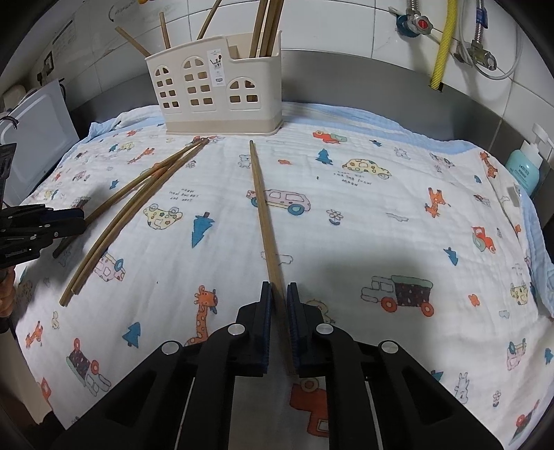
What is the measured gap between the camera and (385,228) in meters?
0.158

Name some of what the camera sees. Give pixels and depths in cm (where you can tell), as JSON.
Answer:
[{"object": "teal soap bottle", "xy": [523, 170]}, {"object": "cream utensil holder", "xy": [222, 118], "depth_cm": 24.9}, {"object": "yellow hose", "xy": [443, 45]}, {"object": "white appliance", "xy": [35, 138]}, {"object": "separate chopstick", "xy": [263, 208], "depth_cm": 17.1}, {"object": "cartoon-print cloth", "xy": [381, 242], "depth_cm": 15.0}]

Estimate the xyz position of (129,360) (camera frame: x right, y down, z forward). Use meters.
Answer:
(-0.097, 0.082, 0.098)

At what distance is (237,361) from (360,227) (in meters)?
0.134

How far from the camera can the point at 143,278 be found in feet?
0.445

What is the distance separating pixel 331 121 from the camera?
288 mm

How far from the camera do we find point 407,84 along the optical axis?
239 millimetres

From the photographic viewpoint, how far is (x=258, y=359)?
65 mm

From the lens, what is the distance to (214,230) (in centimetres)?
16.1

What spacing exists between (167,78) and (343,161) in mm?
264

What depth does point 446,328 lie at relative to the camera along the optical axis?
0.335 feet

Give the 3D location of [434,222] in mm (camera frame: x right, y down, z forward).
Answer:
(149, -13, 161)

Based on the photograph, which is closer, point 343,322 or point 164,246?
point 343,322

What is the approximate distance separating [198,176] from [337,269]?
163 millimetres

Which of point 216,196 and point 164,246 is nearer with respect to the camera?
point 164,246

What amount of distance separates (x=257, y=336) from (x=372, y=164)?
215 mm

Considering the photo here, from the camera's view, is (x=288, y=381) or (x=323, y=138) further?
(x=323, y=138)

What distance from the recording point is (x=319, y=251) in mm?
147
